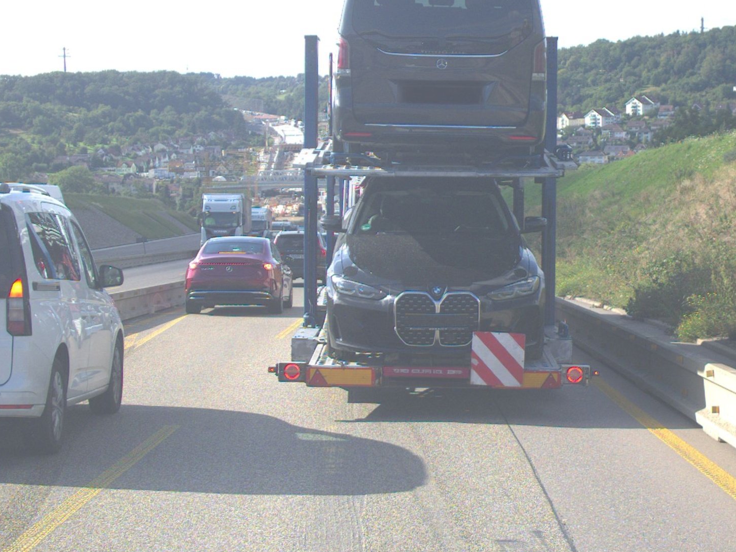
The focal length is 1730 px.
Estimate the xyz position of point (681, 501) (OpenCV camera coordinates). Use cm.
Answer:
(178, 128, 983)

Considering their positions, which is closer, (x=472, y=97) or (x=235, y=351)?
(x=472, y=97)

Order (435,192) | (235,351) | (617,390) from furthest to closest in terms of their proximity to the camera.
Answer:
(235,351), (617,390), (435,192)

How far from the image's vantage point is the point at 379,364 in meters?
14.2

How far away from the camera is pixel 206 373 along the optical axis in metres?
18.6

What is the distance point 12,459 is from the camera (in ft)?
38.3

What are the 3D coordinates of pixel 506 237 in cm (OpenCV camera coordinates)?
(116, -32, 1437)

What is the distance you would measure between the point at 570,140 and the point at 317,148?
2517 millimetres

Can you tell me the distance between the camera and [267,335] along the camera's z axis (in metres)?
25.4

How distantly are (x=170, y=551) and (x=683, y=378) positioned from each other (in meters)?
8.11

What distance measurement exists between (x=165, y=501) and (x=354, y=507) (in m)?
1.10

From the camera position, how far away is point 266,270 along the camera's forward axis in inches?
1248

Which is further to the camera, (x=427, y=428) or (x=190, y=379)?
(x=190, y=379)

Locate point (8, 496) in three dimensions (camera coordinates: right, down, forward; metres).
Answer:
(-2.09, 1.27, 10.14)

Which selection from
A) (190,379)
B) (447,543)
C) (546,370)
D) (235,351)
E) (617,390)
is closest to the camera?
(447,543)

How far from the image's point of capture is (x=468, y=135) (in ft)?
46.8

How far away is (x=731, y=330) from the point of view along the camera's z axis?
23695 mm

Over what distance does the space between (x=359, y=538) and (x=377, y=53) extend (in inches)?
250

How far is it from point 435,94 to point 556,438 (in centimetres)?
310

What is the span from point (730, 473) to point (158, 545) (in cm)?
411

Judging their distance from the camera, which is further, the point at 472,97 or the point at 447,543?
the point at 472,97

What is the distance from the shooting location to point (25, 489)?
10511 mm

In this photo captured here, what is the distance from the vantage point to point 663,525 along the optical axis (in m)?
9.02
